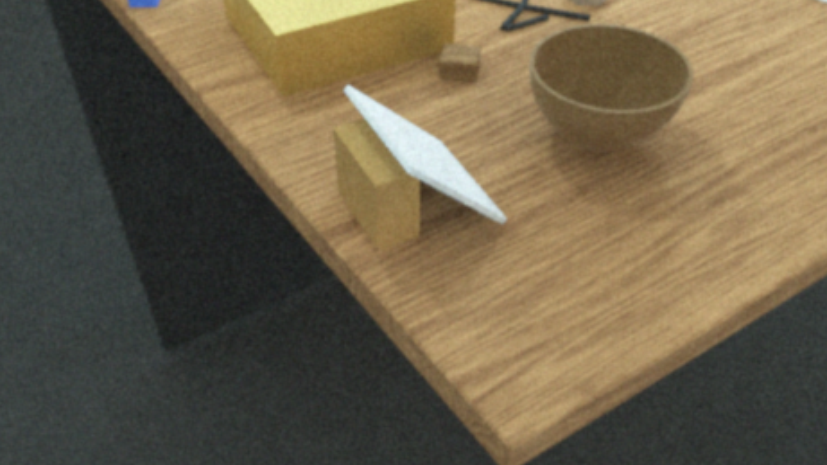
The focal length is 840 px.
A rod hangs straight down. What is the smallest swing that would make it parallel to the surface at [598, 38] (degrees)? around 9°
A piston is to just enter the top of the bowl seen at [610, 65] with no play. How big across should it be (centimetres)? around 12 cm
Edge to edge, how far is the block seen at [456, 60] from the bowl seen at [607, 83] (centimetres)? around 7 cm
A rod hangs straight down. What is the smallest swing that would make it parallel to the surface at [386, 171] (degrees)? around 89°
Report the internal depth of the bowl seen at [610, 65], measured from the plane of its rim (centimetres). around 6 cm
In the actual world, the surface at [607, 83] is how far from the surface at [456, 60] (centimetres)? around 13 cm
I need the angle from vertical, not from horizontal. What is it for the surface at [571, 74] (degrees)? around 33°
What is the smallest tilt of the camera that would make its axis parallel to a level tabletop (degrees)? around 43°
